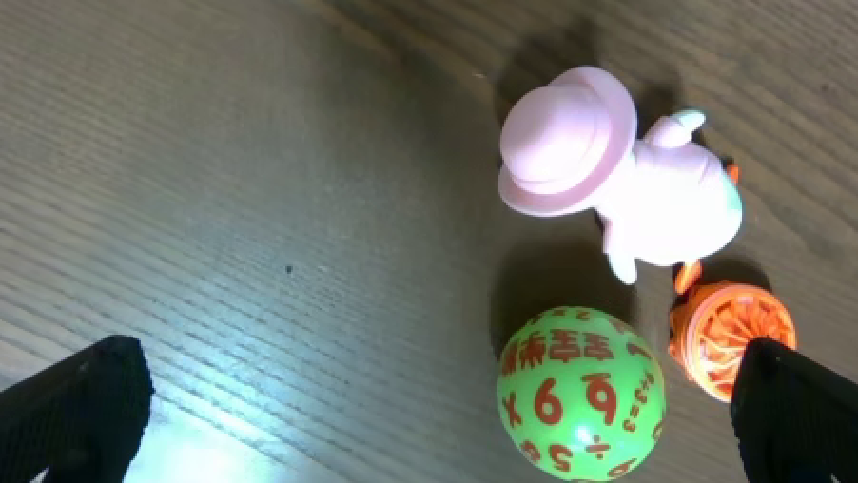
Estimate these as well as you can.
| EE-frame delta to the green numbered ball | right 2.2 inches, down 3.8 inches and forward 3.7 inches |
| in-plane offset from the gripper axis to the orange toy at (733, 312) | right 5.3 inches and down 4.4 inches |
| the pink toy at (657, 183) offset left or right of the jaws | right 3.6 inches |
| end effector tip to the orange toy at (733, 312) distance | 8.9 inches |
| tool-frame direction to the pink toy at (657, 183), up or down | down |
